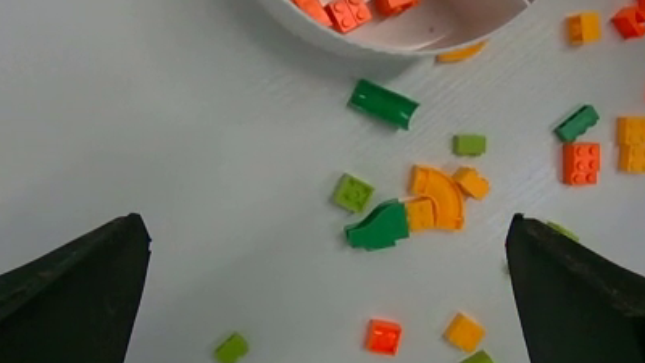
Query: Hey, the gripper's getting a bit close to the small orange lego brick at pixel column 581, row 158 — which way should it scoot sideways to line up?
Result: right
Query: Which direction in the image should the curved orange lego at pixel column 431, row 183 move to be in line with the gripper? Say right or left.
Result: left
